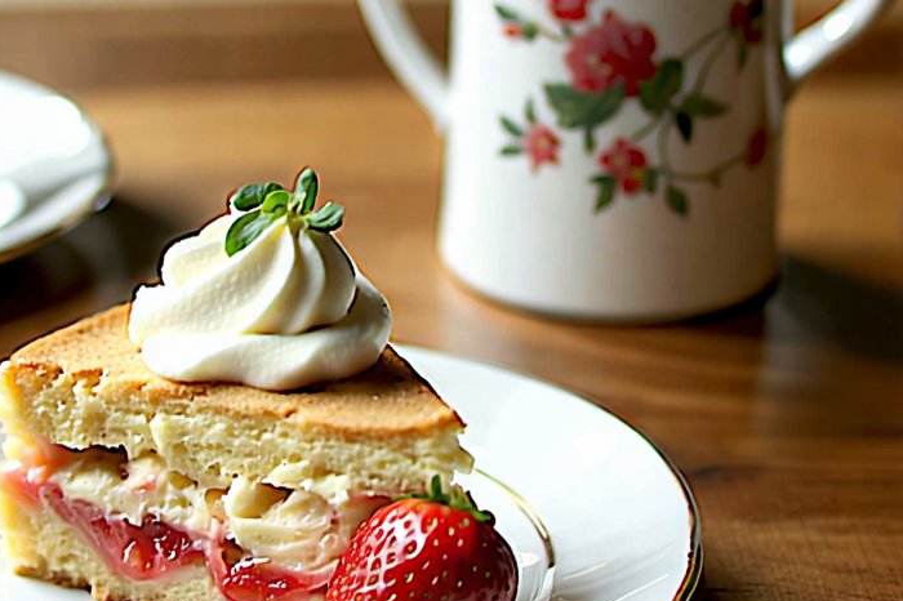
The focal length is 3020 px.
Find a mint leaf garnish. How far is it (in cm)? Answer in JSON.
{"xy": [277, 209], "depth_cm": 66.2}
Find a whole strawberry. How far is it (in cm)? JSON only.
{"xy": [416, 588], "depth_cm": 60.1}
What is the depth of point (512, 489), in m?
0.682
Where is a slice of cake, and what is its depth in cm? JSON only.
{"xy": [212, 444], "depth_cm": 64.9}
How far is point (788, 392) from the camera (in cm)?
75.7
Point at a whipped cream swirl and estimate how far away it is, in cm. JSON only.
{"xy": [259, 310], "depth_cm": 65.1}
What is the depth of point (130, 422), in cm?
65.7
